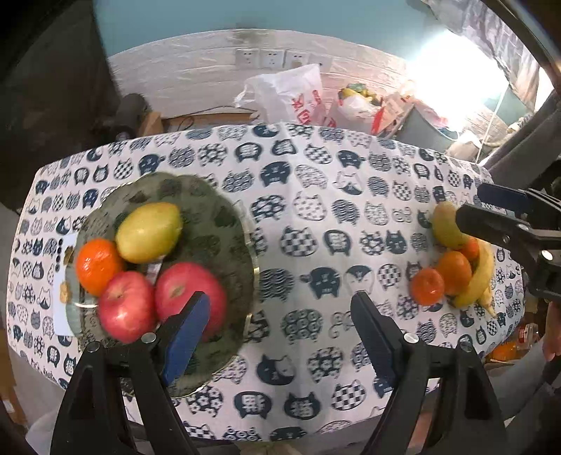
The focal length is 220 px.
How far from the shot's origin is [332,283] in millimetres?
221

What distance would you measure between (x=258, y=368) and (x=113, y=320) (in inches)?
5.80

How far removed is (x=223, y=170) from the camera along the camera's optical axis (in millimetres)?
273

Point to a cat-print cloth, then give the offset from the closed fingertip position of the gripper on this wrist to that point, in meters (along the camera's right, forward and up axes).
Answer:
(315, 210), offset (0.042, 0.117, 0.065)

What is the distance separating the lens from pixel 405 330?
218 millimetres

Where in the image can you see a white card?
(65, 280)

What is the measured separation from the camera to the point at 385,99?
67.3 centimetres

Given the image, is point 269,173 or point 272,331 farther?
point 269,173

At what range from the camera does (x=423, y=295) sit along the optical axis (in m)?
0.210

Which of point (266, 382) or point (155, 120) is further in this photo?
point (155, 120)

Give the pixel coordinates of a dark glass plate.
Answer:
[217, 217]

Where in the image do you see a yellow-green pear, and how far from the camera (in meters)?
(149, 231), 0.190 meters

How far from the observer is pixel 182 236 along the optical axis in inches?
9.57

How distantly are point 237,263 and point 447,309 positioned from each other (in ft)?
1.005

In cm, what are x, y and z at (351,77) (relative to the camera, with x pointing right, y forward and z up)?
(27.5, 62.0, 60.3)

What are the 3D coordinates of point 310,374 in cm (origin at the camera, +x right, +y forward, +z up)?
(3.0, 17.7, -13.5)

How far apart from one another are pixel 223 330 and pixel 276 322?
0.184ft

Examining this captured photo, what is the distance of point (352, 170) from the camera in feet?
0.950

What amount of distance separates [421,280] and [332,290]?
11.7 cm

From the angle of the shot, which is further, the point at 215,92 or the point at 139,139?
the point at 215,92

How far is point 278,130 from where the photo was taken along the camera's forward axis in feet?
0.931
